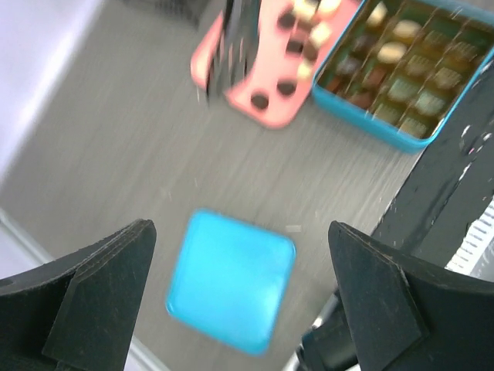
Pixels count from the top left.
Q1. If this photo were turned upside down, which would then appear higher in it: the brown chocolate @ column 259, row 100 or the blue lid @ column 230, row 278?
A1. the blue lid

Q2. Once the picture is rotated 180 degrees, which would have the smaller top-origin y pixel value, the blue lid @ column 230, row 278 or the brown chocolate @ column 259, row 100?
A2. the blue lid

